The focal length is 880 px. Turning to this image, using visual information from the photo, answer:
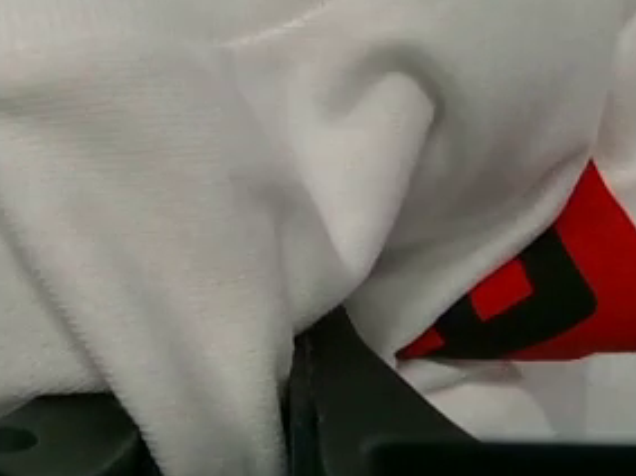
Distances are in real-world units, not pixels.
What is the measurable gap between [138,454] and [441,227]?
0.067m

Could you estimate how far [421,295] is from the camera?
0.132m

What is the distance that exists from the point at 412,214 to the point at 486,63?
0.075 feet

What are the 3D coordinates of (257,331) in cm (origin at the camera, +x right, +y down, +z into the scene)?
(-0.6, 1.0, 9.2)

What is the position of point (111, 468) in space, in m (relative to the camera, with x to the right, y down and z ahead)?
(-0.016, 0.017, 0.067)

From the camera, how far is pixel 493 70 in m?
0.115

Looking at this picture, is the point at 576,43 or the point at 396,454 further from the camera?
the point at 576,43

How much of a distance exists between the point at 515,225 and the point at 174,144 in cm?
6.3

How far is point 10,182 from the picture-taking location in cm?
8.4

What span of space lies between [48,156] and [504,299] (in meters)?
0.086

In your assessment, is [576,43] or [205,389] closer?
[205,389]

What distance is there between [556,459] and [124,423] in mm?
54

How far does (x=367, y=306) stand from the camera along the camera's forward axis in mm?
129

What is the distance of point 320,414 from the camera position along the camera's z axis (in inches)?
3.30

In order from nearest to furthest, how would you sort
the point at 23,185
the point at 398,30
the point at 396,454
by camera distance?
1. the point at 396,454
2. the point at 23,185
3. the point at 398,30

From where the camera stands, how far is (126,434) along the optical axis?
78mm

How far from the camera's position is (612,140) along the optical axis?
14.4cm

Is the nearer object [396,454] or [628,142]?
[396,454]

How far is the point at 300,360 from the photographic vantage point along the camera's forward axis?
0.100 metres

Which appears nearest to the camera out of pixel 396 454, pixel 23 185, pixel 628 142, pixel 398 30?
pixel 396 454

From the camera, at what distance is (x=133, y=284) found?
0.279 feet

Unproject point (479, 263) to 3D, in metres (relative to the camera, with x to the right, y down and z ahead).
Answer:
(0.025, 0.004, 0.135)
